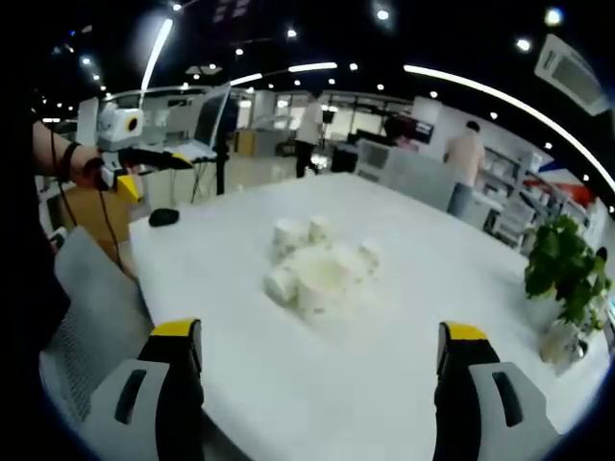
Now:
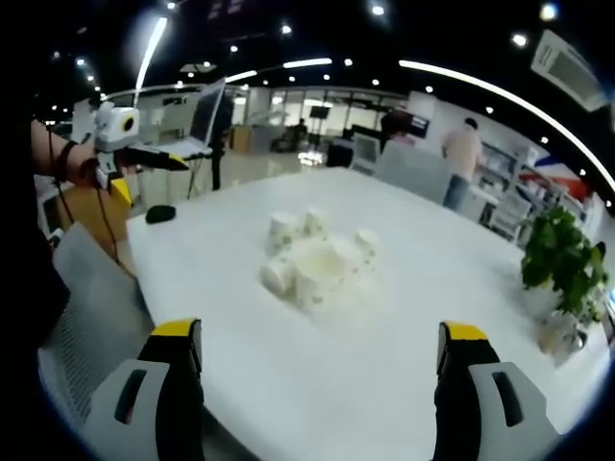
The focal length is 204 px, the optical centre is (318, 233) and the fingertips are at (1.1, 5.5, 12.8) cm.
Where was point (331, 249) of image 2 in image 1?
[334, 259]
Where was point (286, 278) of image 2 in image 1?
[289, 287]
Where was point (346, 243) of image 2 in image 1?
[350, 253]
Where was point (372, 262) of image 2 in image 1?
[376, 272]
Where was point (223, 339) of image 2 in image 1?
[224, 343]
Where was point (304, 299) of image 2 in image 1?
[306, 308]
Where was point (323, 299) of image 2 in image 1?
[325, 309]
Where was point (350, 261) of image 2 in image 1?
[353, 271]
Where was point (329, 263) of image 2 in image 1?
[332, 274]
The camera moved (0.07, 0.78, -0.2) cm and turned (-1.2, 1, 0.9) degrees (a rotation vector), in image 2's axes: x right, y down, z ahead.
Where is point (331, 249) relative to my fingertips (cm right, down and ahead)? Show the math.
In image 1: (334, 259)
Lens distortion: small
Without the rotation = (334, 259) rotated by (1.2, -1, -0.9) degrees = (331, 254)
Disparity in y = 254 − 249 = 5 px, too small to triangulate
Estimated depth ≈ 31.1 cm
Right of the camera = (x − centre x) × depth / focal length = (331 − 318) × 31.1 / 204 = 2.0 cm
Down from the camera = (y − centre y) × depth / focal length = (249 − 233) × 31.1 / 204 = 2.4 cm
From the fingertips = (right, down, depth) − fingertips = (2.0, 2.4, 31.1) − (1.1, 5.5, 12.8) = (0.9, -3.1, 18.3) cm
Between the fingers? no
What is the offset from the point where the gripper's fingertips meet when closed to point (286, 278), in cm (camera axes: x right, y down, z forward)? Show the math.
In image 1: (289, 287)
Lens distortion: small
Without the rotation = (289, 287) rotated by (1.2, -1, -0.9) degrees = (286, 283)
Disparity in y = 283 − 278 = 5 px, too small to triangulate
Estimated depth ≈ 29.7 cm
Right of the camera ≈ -4.7 cm
Down from the camera ≈ 6.7 cm
From the fingertips = (right, down, depth) − fingertips = (-4.7, 6.7, 29.7) − (1.1, 5.5, 12.8) = (-5.8, 1.2, 16.9) cm
Between the fingers? no
